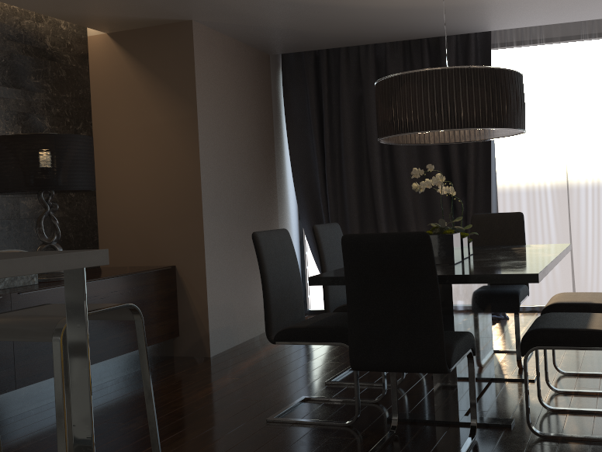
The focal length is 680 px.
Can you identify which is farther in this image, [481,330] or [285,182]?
[285,182]

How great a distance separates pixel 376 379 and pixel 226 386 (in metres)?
0.93

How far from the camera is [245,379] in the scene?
4.49m

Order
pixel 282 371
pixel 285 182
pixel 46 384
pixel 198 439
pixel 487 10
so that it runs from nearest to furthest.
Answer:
pixel 198 439
pixel 46 384
pixel 282 371
pixel 487 10
pixel 285 182

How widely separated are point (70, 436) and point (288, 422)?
4.01ft

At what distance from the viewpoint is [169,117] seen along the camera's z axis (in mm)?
5315

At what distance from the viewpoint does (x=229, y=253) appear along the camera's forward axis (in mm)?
5573

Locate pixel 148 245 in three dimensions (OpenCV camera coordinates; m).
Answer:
(-1.15, 0.15, 5.46)

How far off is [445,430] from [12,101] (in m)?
3.68

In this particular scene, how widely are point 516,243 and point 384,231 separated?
184 cm

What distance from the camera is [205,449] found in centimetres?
326

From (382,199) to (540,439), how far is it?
3.53 meters

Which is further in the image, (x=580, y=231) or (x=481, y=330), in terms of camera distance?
(x=580, y=231)

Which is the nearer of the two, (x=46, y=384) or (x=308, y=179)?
(x=46, y=384)

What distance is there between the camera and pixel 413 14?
16.7 ft

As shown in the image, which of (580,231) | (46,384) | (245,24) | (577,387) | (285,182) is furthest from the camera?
(285,182)

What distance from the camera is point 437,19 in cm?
523

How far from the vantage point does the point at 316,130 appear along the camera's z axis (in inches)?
257

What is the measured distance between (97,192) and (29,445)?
2.48 m

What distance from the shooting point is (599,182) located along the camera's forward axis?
227 inches

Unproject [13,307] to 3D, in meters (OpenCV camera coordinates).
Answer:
(-1.57, 0.45, 4.09)

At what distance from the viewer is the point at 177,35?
5250 mm

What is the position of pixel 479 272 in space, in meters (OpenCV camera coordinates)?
(0.75, 0.20, 2.84)
